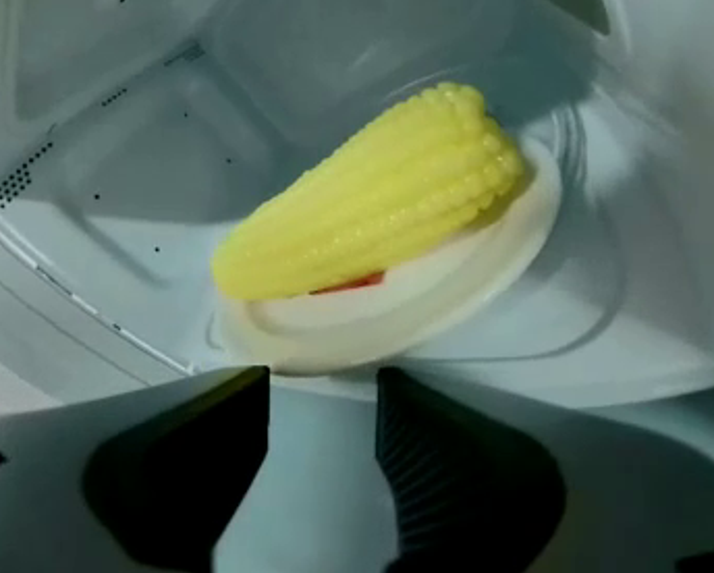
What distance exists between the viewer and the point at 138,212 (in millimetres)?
200

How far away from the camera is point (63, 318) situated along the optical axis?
153 millimetres

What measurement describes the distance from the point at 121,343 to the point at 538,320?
236mm

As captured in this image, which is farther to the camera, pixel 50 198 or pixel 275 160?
pixel 275 160

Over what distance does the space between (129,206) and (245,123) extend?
14.8 centimetres

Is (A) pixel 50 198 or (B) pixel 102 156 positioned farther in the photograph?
(B) pixel 102 156

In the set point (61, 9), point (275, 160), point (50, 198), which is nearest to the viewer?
point (61, 9)

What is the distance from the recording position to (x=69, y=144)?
150mm

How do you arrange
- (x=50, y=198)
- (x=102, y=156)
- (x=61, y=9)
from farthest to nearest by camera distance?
1. (x=102, y=156)
2. (x=50, y=198)
3. (x=61, y=9)

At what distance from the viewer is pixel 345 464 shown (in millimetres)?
151

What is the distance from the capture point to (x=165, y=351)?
0.683ft

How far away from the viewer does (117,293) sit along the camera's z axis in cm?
18.1

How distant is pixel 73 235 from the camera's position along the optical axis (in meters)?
0.155

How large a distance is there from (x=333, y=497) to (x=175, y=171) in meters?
0.259

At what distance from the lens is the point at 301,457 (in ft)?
0.543

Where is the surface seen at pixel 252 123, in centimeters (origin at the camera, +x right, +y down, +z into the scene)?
(-10.6, -16.4, 27.8)

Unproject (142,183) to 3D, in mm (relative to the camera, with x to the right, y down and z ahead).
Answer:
(-168, -75, 202)

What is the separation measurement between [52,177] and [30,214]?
31 mm

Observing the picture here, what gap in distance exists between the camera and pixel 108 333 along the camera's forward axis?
17.7 centimetres

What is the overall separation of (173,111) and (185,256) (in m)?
0.133

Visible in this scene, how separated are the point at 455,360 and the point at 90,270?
21.7 centimetres

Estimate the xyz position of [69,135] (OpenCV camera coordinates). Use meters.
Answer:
(-0.202, -0.097, 0.150)

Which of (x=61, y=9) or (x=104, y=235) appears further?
(x=104, y=235)
